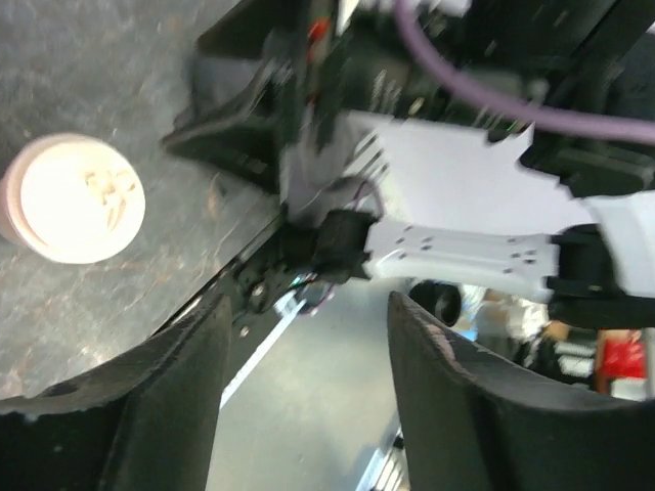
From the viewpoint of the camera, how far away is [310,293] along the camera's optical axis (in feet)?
2.146

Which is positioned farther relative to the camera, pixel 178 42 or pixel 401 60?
pixel 178 42

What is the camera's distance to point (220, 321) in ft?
0.432

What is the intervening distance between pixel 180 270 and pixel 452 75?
14.69 inches

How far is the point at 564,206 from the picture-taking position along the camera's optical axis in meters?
0.708

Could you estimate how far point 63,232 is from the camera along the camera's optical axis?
0.289 meters

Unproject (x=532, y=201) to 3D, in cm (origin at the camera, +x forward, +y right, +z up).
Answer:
(72.8, 33.3, 7.2)

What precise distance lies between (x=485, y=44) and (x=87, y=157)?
10.26 inches

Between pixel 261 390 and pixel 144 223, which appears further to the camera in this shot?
pixel 261 390

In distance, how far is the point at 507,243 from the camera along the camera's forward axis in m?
0.466

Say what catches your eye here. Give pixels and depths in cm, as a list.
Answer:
- cup [69, 197]: 29.2 cm

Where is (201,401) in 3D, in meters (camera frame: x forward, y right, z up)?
(0.108, -0.031, -0.039)

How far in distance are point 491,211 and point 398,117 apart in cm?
59.0

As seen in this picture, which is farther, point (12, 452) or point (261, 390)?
point (261, 390)

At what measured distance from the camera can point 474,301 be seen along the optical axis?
1.025 m

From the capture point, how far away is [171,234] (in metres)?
0.484

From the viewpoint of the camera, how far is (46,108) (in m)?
0.386

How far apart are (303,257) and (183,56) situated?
11.03 inches
